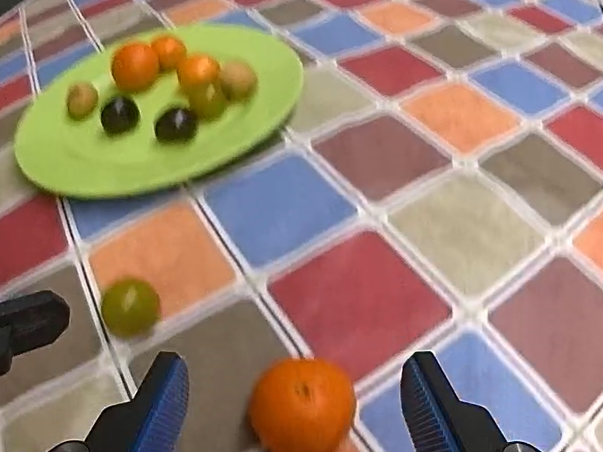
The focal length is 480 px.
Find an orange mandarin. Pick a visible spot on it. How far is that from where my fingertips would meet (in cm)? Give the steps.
Where the fingertips would meet: at (298, 364), depth ≈ 12.9 cm
Orange mandarin: at (302, 408), depth ≈ 16.0 cm
Ahead = object depth - fingertip depth = 16.0 - 12.9 = 3.1 cm
Right of the fingertips ≈ 0.2 cm
Down from the fingertips ≈ 2.5 cm
Total distance = √(ahead² + right² + down²) = √(3.1² + 0.2² + 2.5²) = 4.0 cm
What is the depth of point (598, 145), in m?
0.290
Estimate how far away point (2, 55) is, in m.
0.489
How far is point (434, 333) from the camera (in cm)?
21.0
